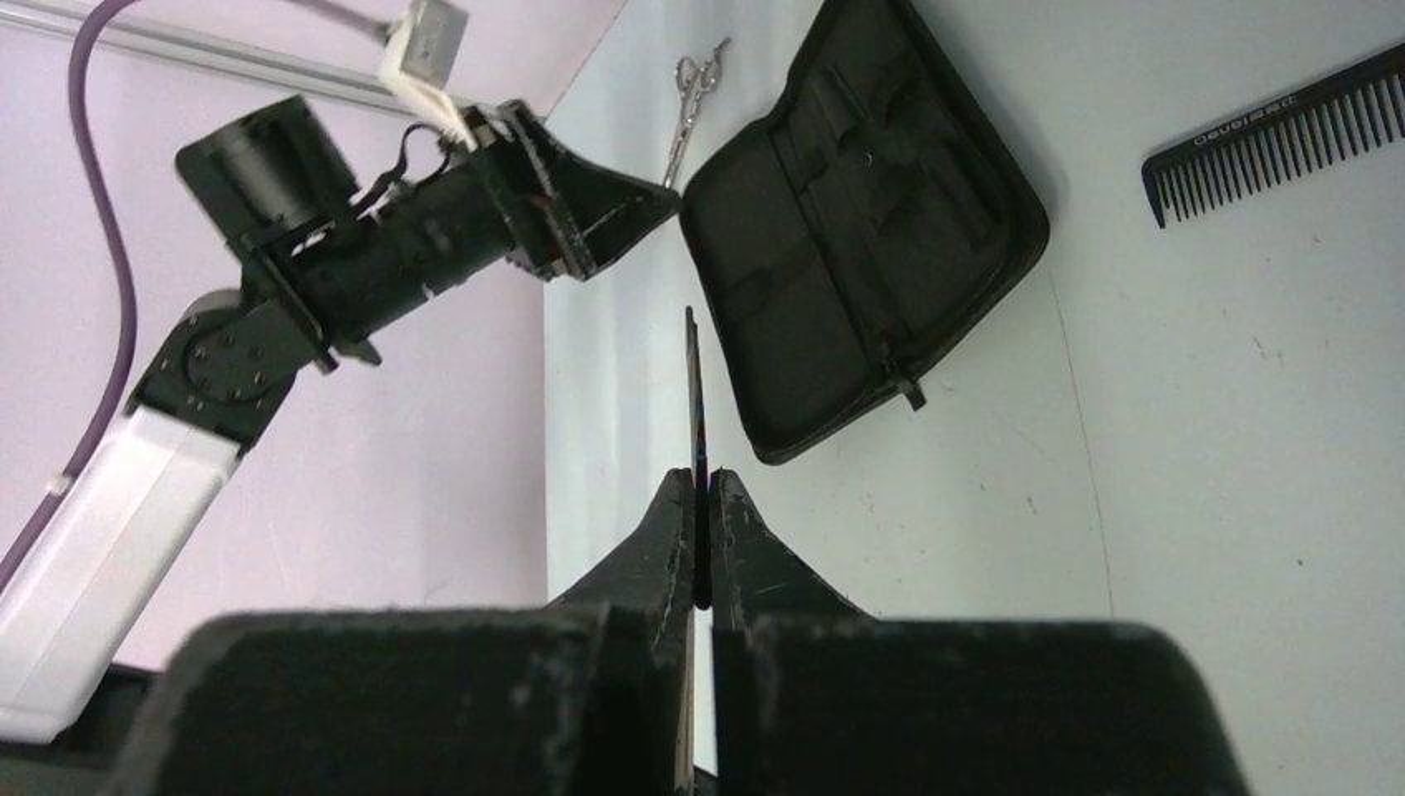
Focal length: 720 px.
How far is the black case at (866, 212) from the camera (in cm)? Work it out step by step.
Actual size ≈ 21.1 cm
Endpoints: (732, 382), (965, 89)
Size in the image = √((965 − 732)² + (382 − 89)²) = 374 px
Distance from the camera = focal length × actual size ÷ size in the image = 720 × 21.1 ÷ 374 = 40.6 cm
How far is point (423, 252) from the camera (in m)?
0.381
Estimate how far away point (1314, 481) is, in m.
0.225
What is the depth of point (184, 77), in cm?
78.0
